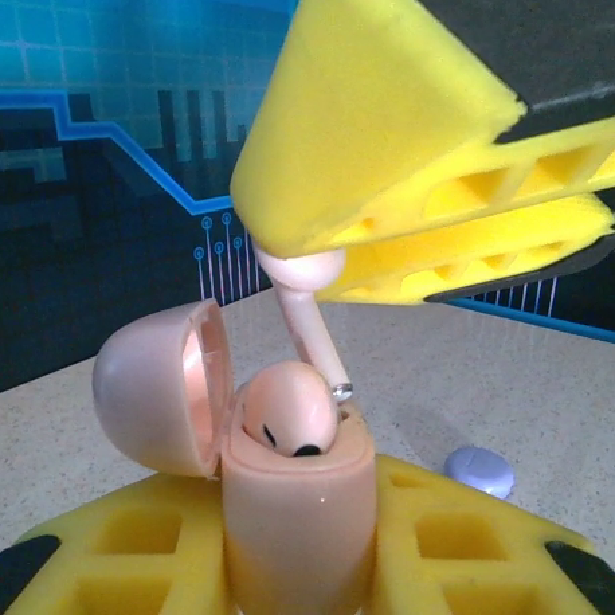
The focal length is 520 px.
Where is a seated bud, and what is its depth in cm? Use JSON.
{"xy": [285, 420], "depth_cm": 6.3}
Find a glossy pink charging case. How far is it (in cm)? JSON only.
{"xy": [294, 521], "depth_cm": 5.8}
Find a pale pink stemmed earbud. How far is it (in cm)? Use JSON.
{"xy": [310, 330], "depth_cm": 8.5}
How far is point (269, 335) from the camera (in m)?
0.665
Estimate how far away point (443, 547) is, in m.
0.066
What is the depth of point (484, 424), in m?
0.470
